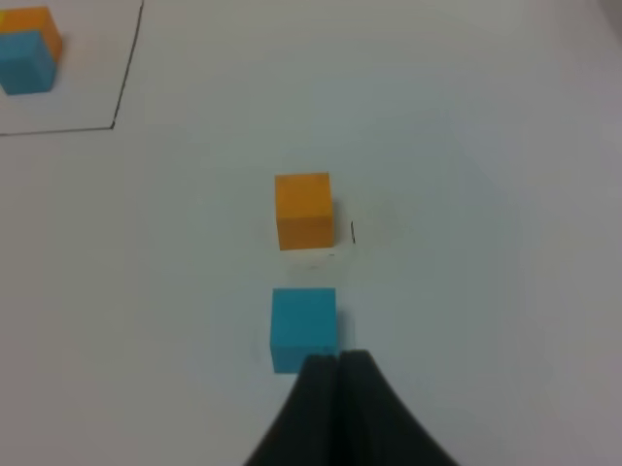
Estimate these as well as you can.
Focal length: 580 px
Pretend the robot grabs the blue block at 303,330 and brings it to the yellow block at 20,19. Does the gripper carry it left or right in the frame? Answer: Left.
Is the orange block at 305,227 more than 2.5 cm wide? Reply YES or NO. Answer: YES.
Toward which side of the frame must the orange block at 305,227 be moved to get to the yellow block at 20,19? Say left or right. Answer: Left.
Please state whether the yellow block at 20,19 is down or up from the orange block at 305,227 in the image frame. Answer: Up.
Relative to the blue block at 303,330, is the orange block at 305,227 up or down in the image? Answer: Up.
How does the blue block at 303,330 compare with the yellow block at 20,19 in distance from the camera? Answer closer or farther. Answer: Closer.
